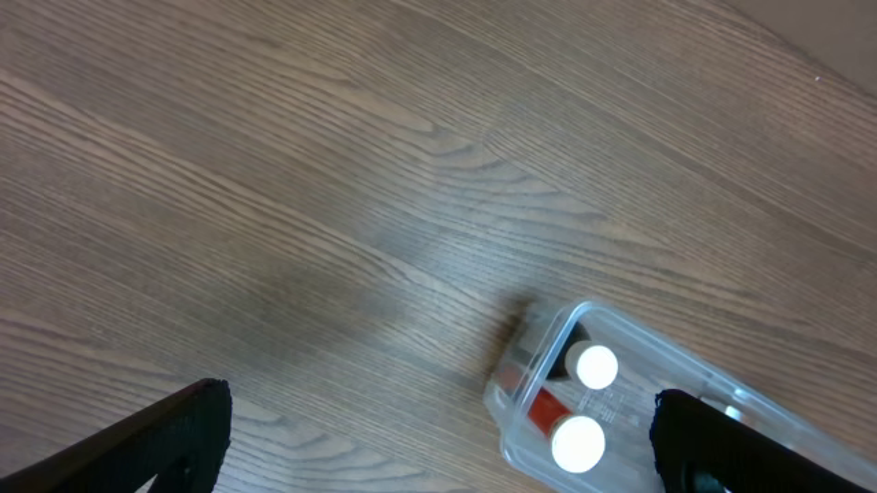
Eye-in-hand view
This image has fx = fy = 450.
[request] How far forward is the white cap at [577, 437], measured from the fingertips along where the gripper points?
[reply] 4.8 inches
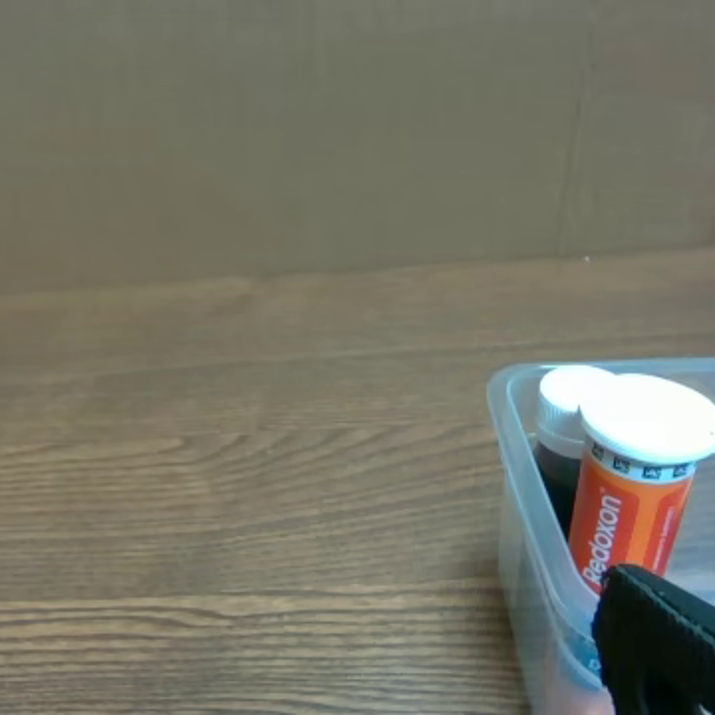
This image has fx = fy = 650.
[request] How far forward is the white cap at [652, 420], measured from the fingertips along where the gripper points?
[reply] 2.8 inches
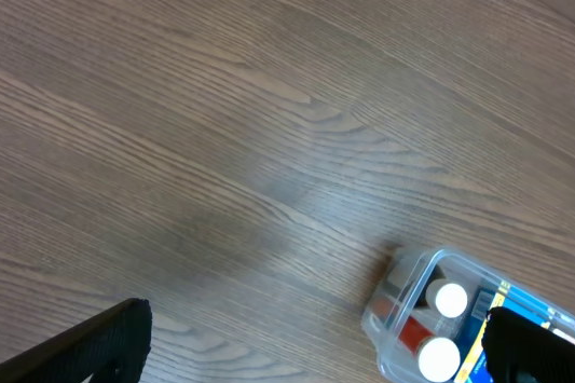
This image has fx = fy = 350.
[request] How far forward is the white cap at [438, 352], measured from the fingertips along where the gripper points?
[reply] 4.7 inches
